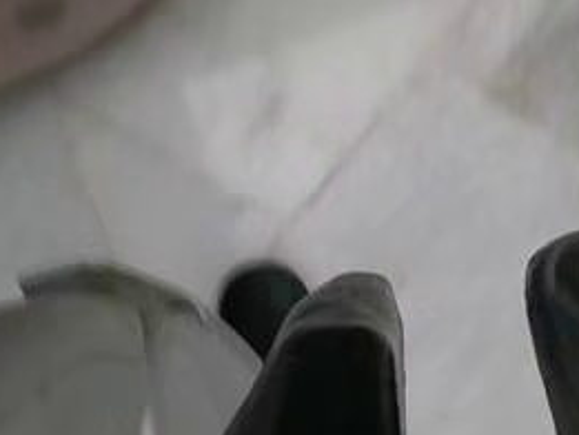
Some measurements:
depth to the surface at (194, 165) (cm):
64
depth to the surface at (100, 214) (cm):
65
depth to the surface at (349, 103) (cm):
63
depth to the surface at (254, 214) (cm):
64
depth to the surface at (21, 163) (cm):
65
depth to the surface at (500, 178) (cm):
62
